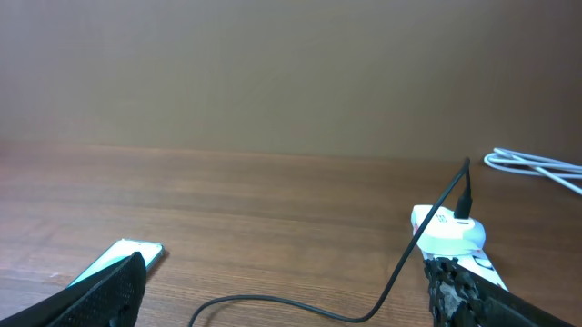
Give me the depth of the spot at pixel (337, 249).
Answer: 37.5 cm
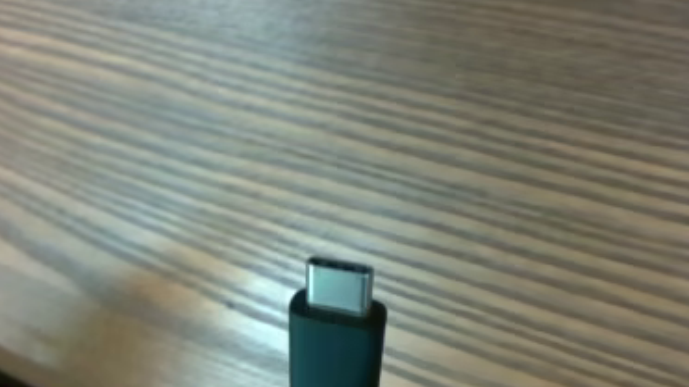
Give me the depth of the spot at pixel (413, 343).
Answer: 24.4 cm
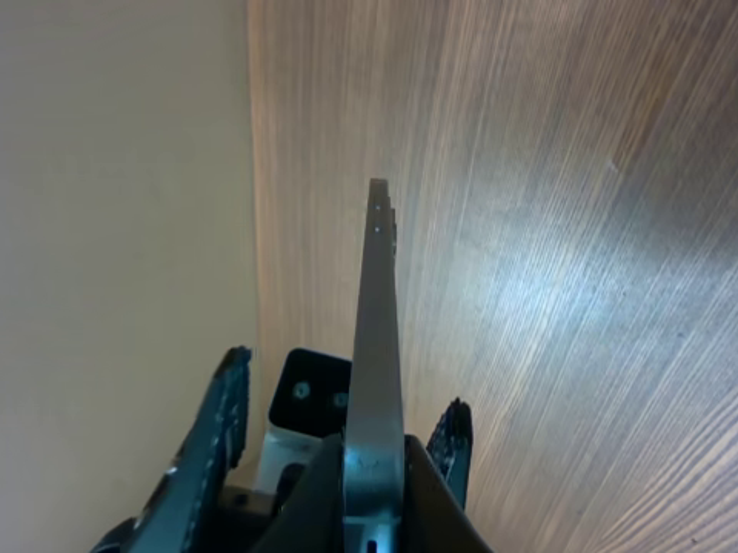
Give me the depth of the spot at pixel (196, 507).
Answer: 13.5 cm
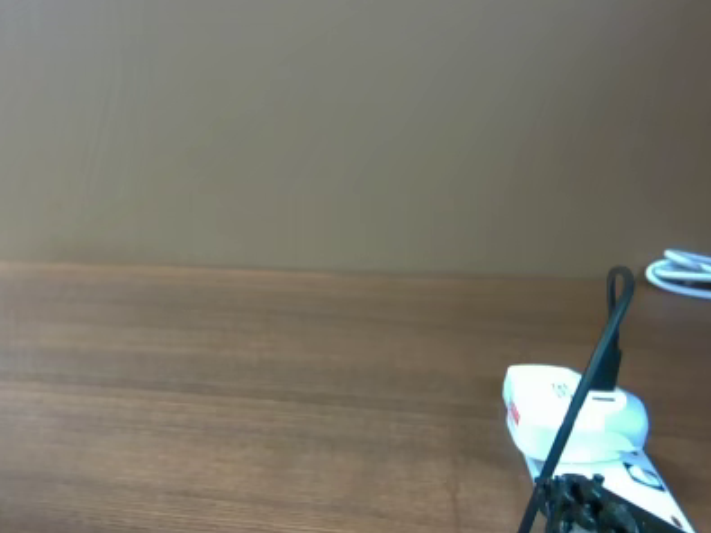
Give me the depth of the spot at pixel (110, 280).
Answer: 59.7 cm
